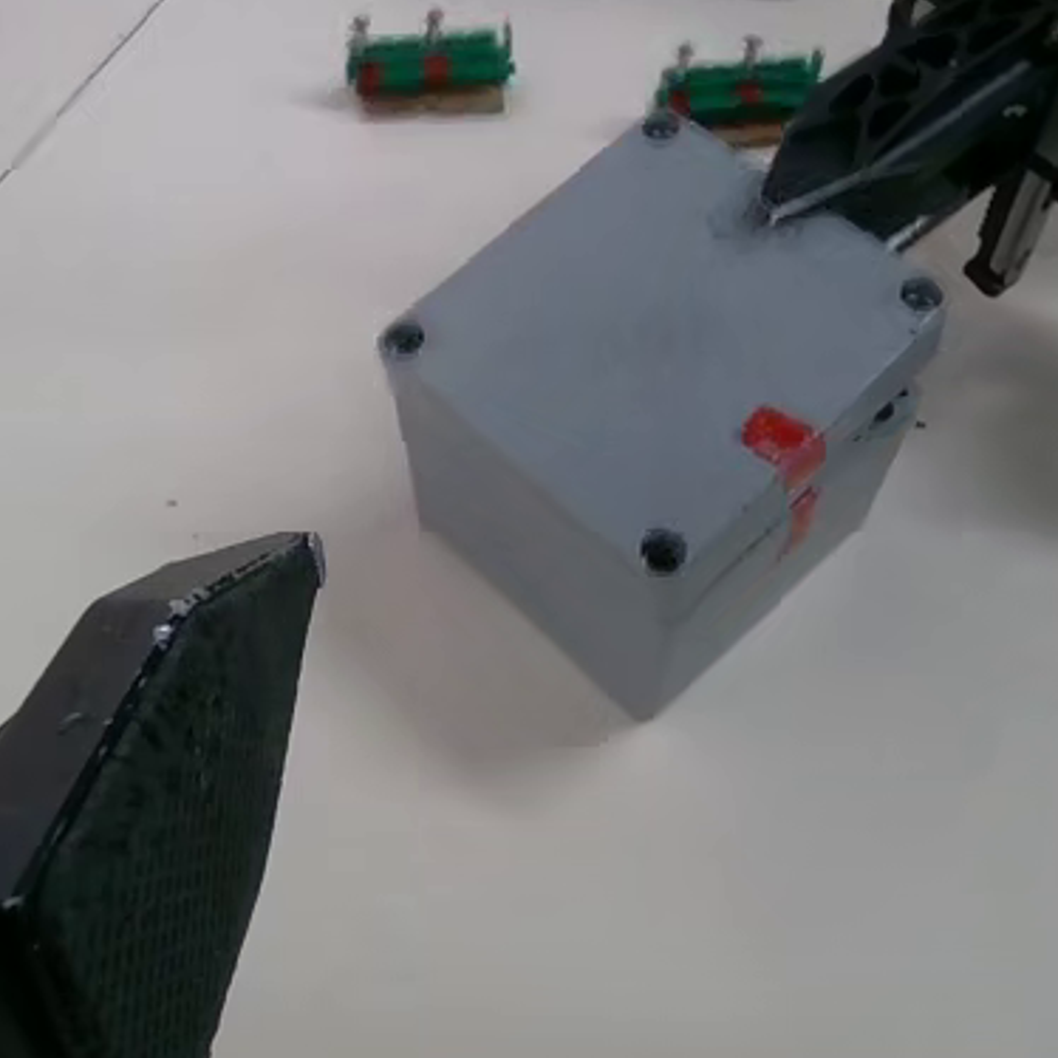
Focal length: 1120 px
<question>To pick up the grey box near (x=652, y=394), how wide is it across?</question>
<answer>Approximately 9.9 cm</answer>
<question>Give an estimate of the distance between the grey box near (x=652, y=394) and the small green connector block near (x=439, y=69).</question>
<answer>Approximately 18.1 cm</answer>
